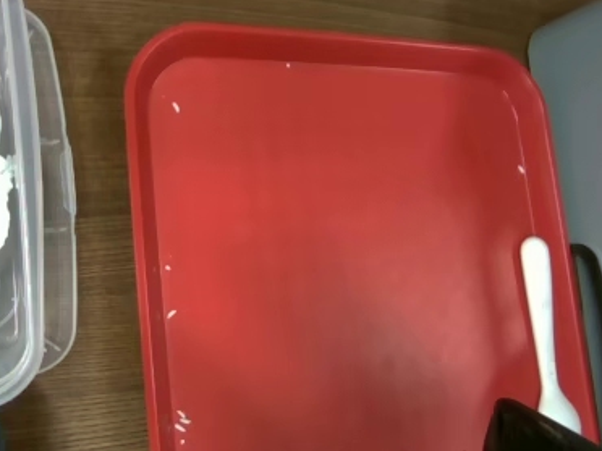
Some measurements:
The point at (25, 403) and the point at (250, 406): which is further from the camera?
The point at (250, 406) lies farther out.
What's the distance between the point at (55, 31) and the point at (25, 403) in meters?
0.20 meters or so.
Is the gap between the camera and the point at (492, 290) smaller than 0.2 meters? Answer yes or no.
no
